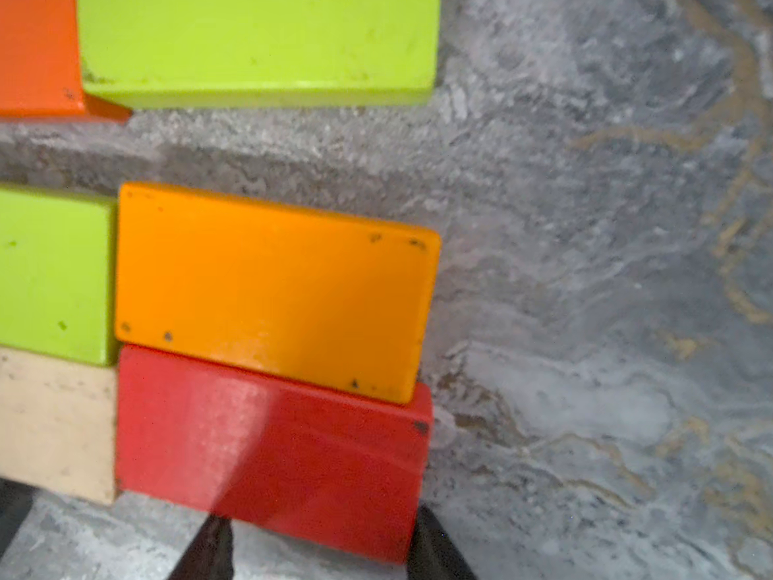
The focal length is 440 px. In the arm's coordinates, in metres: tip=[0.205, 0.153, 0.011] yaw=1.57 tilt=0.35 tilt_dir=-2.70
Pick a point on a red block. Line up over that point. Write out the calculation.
Red block: pixel (271, 445)
Where the gripper would land: (329, 519)
Gap right in the image ~ -0.009 m
Gap up in the image ~ 0.024 m
Image right, in the arm's axes = (cos(yaw), sin(yaw)) = (cos(1.57), sin(1.57)) = (0.001, 1.000)
Image up, in the arm's axes = (-sin(yaw), cos(yaw)) = (-1.000, 0.001)
Move = gap right * image right + gap up * image up = -0.009 * (0.001, 1.000) + 0.024 * (-1.000, 0.001) = (-0.024, -0.009) m
Target = tip + move = (0.205, 0.153) + (-0.024, -0.009) = (0.181, 0.144) m
Length of the move = sqrt((-0.024)**2 + (-0.009)**2) = 0.026 m
Lined up already (within 0.02 m)? 0.026 >= 0.02, so no
